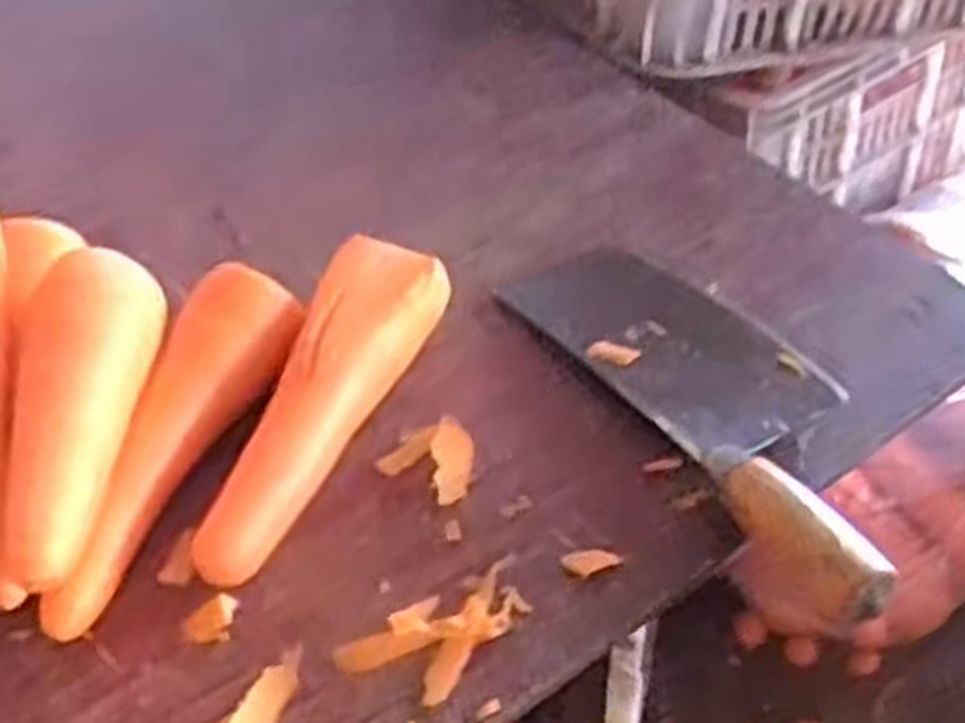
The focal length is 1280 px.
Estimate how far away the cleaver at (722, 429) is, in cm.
59.5
